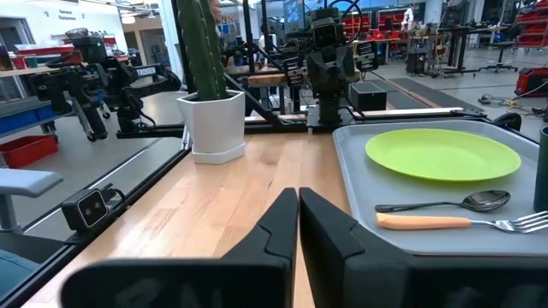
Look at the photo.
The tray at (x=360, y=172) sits 42 cm from the gripper's fingertips.
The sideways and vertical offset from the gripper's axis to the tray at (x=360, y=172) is 14 cm to the right and 15 cm down.
